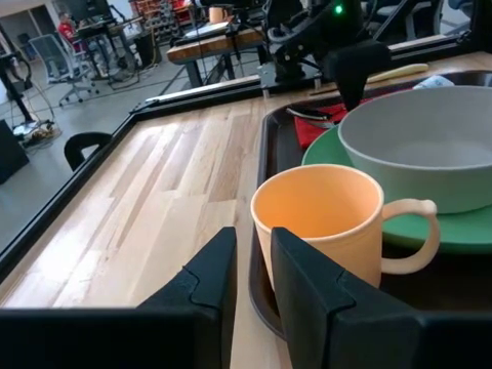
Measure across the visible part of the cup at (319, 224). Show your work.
True span ≈ 12.0 cm
Opposite edges: (255, 224), (437, 226)
Apparent span = √((437 − 255)² + (226 − 224)²) = 182 px
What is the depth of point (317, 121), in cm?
52.0
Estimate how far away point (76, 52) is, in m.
4.671
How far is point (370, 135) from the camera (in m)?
0.365
